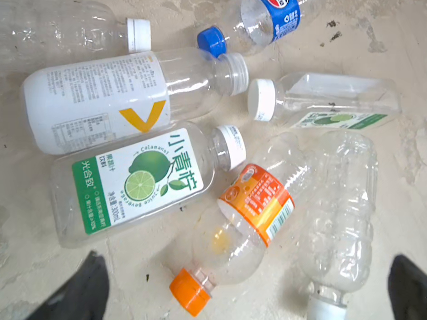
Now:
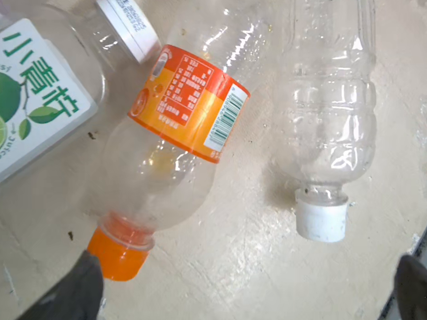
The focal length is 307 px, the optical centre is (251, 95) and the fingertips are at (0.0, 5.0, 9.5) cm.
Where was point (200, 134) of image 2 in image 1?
[265, 224]
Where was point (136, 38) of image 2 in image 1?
[235, 155]
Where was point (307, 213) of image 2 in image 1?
[317, 308]
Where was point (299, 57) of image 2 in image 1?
[325, 194]
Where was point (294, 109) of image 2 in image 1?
[314, 231]
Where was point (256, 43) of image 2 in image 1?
[305, 177]
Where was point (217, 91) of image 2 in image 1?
[279, 200]
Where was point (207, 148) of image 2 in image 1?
[266, 235]
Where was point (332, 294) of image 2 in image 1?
out of view
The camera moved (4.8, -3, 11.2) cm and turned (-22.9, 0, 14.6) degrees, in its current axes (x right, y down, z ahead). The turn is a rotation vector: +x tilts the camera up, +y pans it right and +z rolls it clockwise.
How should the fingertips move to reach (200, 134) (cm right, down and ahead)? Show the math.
In image 1: (265, 224)
Lens distortion: small
Without the rotation = (265, 224) rotated by (22.9, 0, -14.6) degrees = (279, 89)
Shift in x = 279 - 200 = 79 px
Pixels from centre = 279 - 251 = 28 px
Depth = (focal length * move right - pixels from centre * move ahead) / shift = (307 * 4.8 - 28 * 11.2) / 79 = (1473.6 - 313.6) / 79 = 1160 / 79 = 14.7 cm
Right of the camera = (x - centre x) * depth / focal length = (200 - 251) * 14.7 / 307 = -2.4 cm
Down from the camera = (y - centre y) * depth / focal length = (134 - 95) * 14.7 / 307 = 1.9 cm
Offset = (right, down, depth) - fingertips = (-2.4, 1.9, 14.7) - (0.0, 5.0, 9.5) = (-2.4, -3.1, 5.2) cm
Would closing now pinch that exact spot? no
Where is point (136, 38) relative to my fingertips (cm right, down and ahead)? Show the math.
In image 1: (235, 155)
Lens distortion: small
Without the rotation = (235, 155) rotated by (22.9, 0, -14.6) degrees = (235, 34)
Shift in x = 235 - 136 = 99 px
Pixels from centre = 235 - 251 = -16 px
Depth = (focal length * move right - pixels from centre * move ahead) / shift = (307 * 4.8 - (-16) * 11.2) / 99 = (1473.6 - (-179.2)) / 99 = 1652.8 / 99 = 16.7 cm
Right of the camera ≈ -6.2 cm
Down from the camera ≈ -2.9 cm
Offset = (right, down, depth) - fingertips = (-6.2, -2.9, 16.7) - (0.0, 5.0, 9.5) = (-6.2, -7.9, 7.2) cm
Would closing now pinch that exact spot? no
